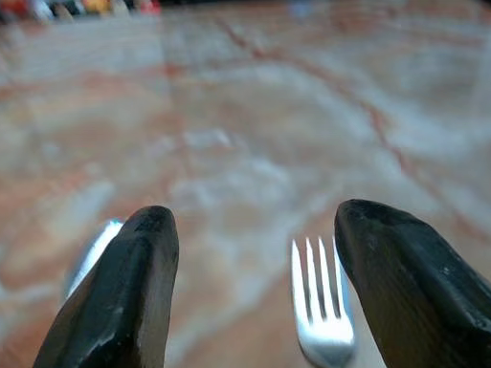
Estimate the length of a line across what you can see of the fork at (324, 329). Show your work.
True span ≈ 2.3 cm
Edge pixels: (297, 334), (352, 326)
Span in the image = sqrt((352 - 297)^2 + (334 - 326)^2) = 56 px
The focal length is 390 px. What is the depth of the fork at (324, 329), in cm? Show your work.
Depth = focal length * true span / span in the image = 390 * 2.3 / 56 = 16.0 cm
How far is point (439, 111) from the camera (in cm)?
31.8
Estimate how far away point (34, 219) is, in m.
0.25
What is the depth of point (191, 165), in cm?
28.5
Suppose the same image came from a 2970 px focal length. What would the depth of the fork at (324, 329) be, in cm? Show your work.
Depth = focal length * true span / span in the image = 2970 * 2.3 / 56 = 122.0 cm
